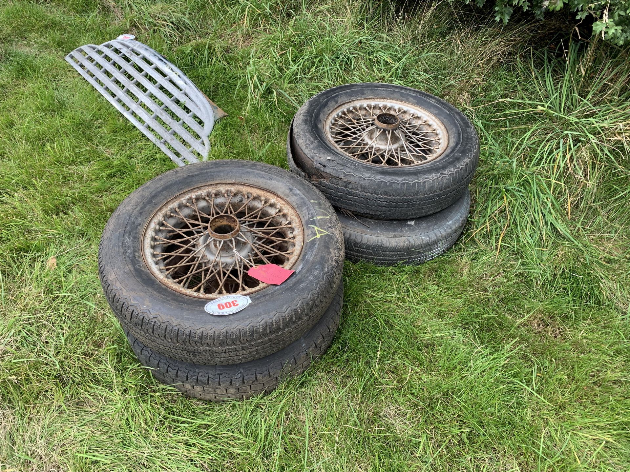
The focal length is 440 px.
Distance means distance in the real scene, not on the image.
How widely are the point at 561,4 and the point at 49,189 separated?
13.7 ft

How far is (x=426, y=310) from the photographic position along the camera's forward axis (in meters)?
2.91

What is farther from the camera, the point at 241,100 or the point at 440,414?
the point at 241,100

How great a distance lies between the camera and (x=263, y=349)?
6.97 feet

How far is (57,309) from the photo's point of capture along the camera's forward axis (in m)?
2.75

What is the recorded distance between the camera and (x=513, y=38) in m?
4.12

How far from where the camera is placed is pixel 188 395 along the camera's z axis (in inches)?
94.4

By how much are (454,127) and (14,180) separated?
11.3 feet

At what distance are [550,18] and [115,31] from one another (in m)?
4.67

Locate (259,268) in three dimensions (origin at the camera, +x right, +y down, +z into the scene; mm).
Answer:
(-291, 169, 2279)

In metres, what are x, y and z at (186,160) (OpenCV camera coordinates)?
(-1.14, -0.67, 3.88)

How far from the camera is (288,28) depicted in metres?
4.51

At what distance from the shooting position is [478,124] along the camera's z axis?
3.95m

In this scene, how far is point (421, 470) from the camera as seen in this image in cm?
220

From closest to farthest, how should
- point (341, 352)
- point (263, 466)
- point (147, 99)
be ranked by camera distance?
point (263, 466)
point (341, 352)
point (147, 99)

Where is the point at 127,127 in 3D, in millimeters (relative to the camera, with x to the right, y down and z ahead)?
(-1755, -1020, 4090)

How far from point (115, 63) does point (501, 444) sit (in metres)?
4.96

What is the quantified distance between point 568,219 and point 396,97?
1.65 metres

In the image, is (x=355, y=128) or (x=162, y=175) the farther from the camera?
(x=355, y=128)

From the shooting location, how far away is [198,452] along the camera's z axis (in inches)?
86.2

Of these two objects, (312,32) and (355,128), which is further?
(312,32)

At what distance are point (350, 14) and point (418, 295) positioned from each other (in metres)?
3.17

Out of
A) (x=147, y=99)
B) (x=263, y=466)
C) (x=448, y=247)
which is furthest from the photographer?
(x=147, y=99)
